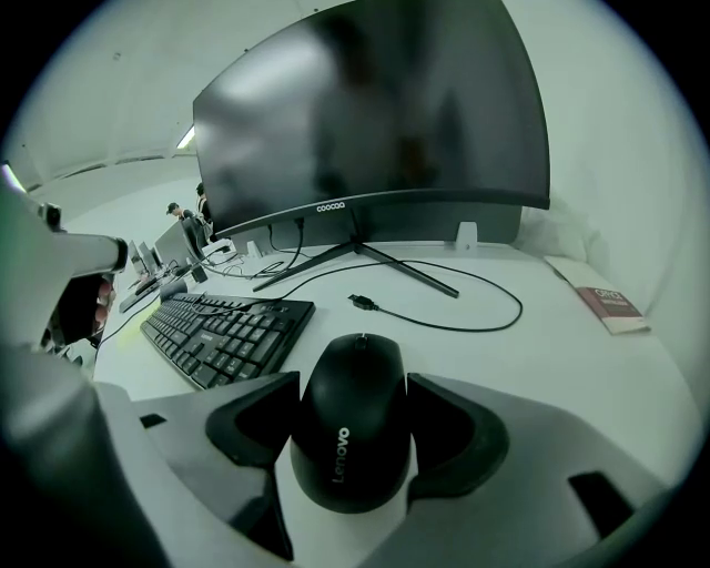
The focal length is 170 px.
* **3D dist the point at (332, 337) to the point at (269, 215) (mm):** 238
* **the black Lenovo mouse depth value (mm):** 70
* **the point at (347, 408) range from camera (mm):** 78
